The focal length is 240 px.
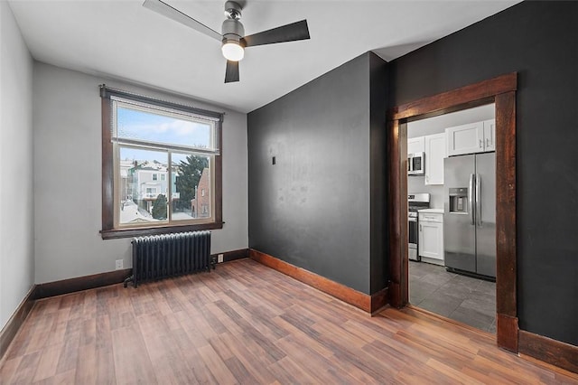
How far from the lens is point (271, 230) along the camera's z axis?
402cm

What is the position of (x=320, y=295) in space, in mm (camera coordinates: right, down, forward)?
(379, 1248, 2934)

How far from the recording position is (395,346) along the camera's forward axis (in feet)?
6.42

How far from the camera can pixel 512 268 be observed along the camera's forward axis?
6.22 ft

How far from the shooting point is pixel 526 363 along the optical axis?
5.70 ft

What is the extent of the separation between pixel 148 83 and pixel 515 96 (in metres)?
4.07

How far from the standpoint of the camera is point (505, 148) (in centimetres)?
193

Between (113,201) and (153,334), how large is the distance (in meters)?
1.99

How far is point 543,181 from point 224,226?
4015 millimetres

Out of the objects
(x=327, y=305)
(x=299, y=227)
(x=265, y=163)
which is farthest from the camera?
(x=265, y=163)

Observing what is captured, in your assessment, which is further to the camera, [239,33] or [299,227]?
[299,227]

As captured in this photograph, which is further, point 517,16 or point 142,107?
point 142,107

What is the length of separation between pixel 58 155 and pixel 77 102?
0.71m

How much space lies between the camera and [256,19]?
2.06 m

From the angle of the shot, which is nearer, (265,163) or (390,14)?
(390,14)

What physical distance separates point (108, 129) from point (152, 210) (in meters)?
1.23

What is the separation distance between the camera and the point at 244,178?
15.1 ft

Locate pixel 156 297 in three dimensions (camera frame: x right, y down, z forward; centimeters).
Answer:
(-158, 126, 288)

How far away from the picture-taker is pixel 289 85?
135 inches

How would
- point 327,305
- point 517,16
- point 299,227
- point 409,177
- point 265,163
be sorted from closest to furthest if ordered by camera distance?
1. point 517,16
2. point 327,305
3. point 299,227
4. point 265,163
5. point 409,177

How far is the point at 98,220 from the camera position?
3158 mm

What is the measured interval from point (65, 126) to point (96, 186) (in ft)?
2.61

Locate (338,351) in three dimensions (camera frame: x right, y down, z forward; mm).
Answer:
(389, 1252, 1903)
